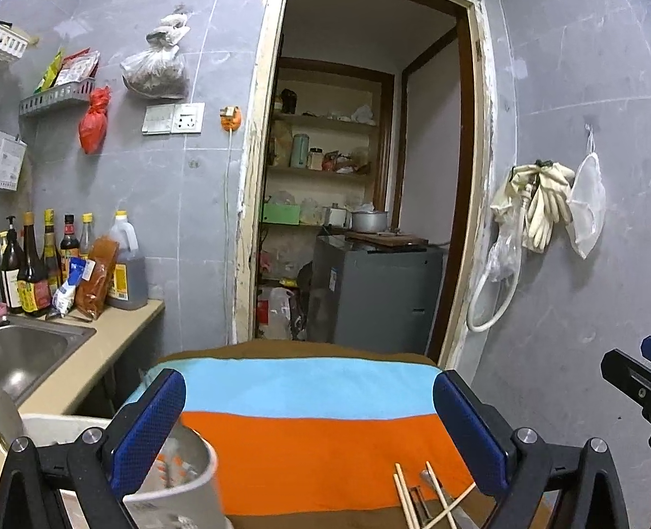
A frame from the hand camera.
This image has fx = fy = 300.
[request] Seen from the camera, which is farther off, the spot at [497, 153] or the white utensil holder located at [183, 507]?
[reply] spot at [497, 153]
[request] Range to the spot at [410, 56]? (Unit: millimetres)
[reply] 1603
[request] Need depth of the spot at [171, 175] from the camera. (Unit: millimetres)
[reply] 694
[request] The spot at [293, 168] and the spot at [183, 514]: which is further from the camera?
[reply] spot at [293, 168]
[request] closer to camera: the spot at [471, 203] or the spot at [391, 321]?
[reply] spot at [471, 203]
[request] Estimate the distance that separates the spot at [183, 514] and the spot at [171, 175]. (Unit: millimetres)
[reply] 760
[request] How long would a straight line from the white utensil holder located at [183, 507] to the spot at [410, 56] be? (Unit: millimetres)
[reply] 2248
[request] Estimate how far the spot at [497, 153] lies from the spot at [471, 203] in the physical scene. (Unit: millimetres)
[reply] 200
